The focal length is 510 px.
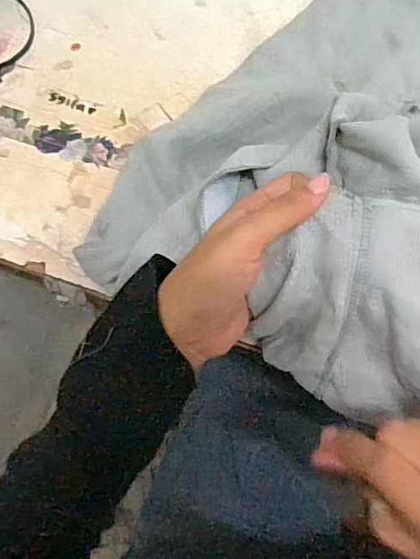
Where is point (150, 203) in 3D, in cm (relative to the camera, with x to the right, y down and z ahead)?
(-4.2, -5.8, 38.7)

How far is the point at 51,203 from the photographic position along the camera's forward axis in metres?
0.420

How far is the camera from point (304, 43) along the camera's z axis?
0.425m

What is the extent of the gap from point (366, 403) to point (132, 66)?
34.5 centimetres

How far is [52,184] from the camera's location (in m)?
0.425

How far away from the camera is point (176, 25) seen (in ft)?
1.516

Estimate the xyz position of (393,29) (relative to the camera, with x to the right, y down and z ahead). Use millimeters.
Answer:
(162, -220, 423)

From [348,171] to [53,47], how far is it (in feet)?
1.007

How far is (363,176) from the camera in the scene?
315 millimetres

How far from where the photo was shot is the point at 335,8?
0.438 meters

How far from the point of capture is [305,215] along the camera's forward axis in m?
0.263

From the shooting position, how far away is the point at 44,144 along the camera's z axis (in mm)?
441

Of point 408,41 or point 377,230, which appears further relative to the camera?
point 408,41

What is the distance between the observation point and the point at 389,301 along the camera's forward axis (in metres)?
0.282

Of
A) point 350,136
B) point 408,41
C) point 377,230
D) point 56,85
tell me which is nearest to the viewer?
point 377,230

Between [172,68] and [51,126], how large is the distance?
0.380 feet

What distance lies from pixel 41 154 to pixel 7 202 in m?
0.048

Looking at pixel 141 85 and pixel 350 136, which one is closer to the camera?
pixel 350 136

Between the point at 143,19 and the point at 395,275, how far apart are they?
1.131 ft

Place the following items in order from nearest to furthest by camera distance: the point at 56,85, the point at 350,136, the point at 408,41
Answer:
the point at 350,136 < the point at 408,41 < the point at 56,85

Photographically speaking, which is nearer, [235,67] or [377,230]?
[377,230]

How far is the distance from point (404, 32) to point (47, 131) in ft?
1.048

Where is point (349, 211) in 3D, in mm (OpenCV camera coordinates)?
(78, -38, 272)
